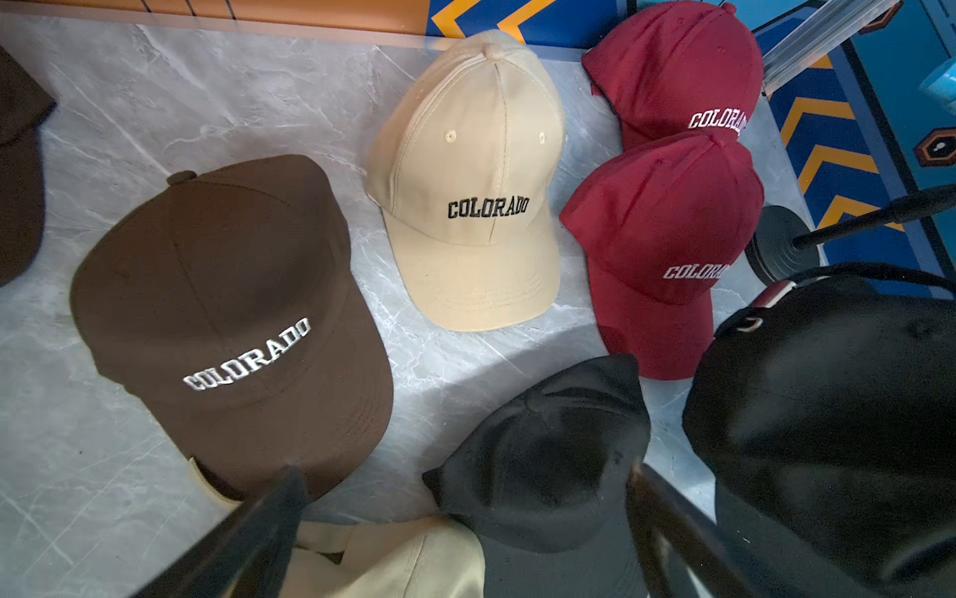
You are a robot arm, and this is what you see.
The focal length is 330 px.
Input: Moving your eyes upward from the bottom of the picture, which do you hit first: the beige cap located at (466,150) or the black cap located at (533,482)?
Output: the black cap
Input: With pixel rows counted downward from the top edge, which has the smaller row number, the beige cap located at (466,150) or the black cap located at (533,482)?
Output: the beige cap
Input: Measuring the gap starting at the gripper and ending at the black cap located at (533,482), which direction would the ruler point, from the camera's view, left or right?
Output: right
